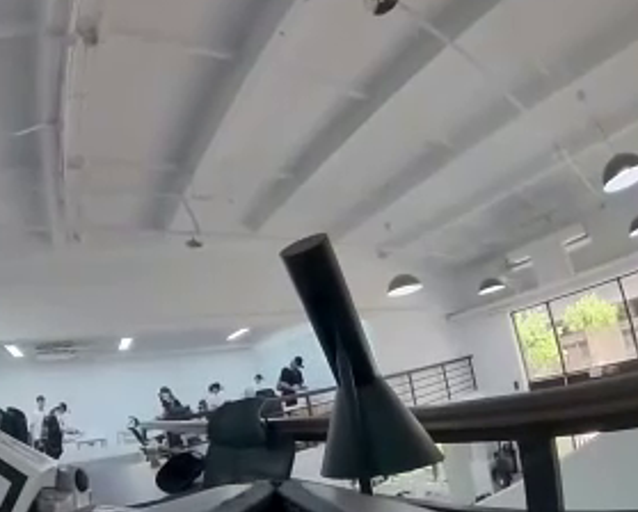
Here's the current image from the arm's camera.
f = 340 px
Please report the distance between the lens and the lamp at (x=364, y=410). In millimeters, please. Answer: Roughly 322 millimeters from the viewpoint.
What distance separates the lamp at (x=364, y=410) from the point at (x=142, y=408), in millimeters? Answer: Looks like 5425 millimeters.
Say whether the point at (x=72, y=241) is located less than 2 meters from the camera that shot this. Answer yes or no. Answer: no
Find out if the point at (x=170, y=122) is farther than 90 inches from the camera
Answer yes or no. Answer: yes
